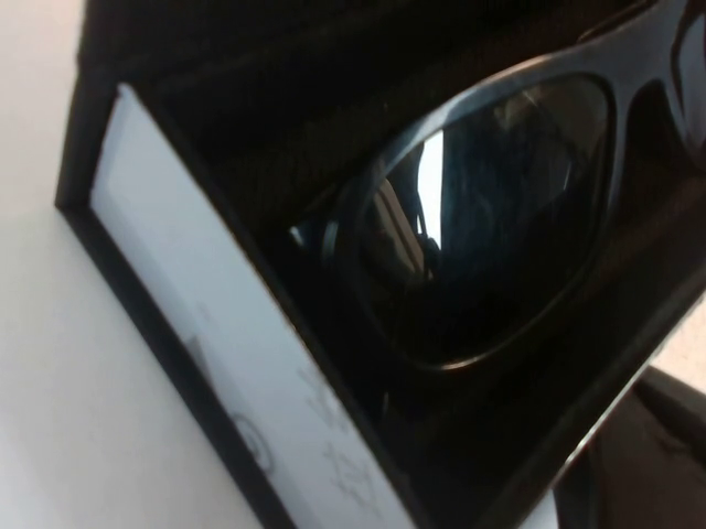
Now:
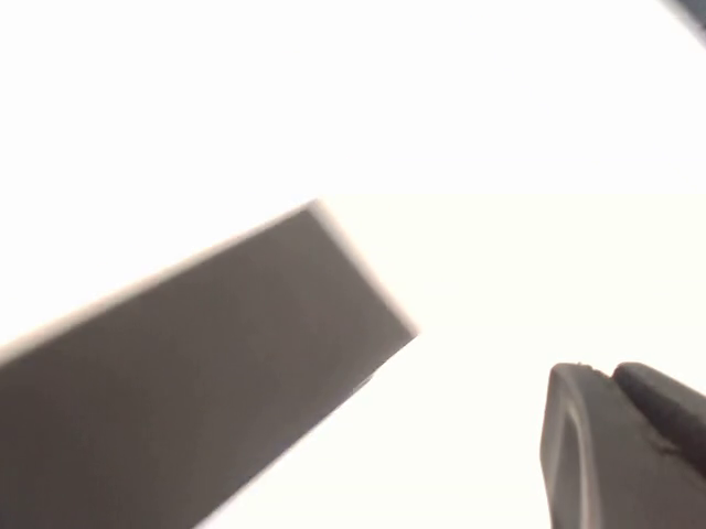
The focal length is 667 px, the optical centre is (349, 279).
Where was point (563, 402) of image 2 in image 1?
on the gripper
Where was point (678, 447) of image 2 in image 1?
on the gripper
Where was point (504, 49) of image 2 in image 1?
out of view
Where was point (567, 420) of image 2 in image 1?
on the gripper
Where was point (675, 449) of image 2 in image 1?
on the gripper
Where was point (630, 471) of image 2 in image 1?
on the gripper
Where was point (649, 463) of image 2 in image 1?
on the gripper
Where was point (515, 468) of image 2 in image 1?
out of view
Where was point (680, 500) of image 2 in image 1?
on the gripper
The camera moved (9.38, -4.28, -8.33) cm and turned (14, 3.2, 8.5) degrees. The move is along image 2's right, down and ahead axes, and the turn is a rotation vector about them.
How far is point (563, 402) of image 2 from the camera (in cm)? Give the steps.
In image 1: it moves with the camera, so can't triangulate
Depth ≈ 9.9 cm
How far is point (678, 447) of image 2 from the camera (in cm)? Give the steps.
In image 1: it moves with the camera, so can't triangulate
Depth ≈ 8.2 cm
